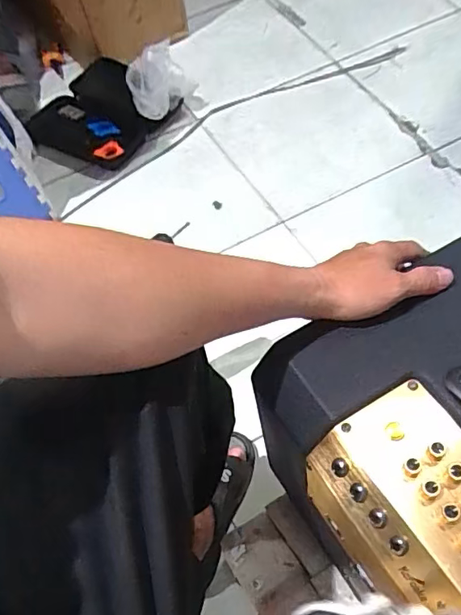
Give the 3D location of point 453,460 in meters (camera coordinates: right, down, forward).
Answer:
(0.168, 0.116, 0.355)

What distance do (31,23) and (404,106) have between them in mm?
946

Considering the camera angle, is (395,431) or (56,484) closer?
(56,484)

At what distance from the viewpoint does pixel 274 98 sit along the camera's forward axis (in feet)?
4.669

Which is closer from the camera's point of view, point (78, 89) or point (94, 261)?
point (94, 261)

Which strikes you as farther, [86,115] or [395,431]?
[86,115]

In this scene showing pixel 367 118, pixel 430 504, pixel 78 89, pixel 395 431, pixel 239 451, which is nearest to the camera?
pixel 430 504

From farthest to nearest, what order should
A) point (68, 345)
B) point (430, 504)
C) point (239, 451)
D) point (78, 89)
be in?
1. point (78, 89)
2. point (239, 451)
3. point (430, 504)
4. point (68, 345)

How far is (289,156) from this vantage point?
1.278 metres

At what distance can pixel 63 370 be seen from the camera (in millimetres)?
316

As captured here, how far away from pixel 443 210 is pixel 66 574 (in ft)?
3.467

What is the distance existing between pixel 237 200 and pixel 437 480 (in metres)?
0.932

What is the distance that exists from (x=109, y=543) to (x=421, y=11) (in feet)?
6.169

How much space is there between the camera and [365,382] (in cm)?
41.5

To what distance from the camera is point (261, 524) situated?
649 millimetres

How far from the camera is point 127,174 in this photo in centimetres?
127.9

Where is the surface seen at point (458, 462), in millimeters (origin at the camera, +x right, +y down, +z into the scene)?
(172, 117, 353)

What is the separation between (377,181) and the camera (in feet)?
3.914

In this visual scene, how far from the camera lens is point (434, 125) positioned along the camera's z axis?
1326mm

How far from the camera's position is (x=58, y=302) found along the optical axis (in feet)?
0.975

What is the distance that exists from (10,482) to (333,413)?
24.1 centimetres

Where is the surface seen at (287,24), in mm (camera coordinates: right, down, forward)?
(175, -762, 1662)

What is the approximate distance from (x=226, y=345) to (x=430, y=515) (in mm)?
669
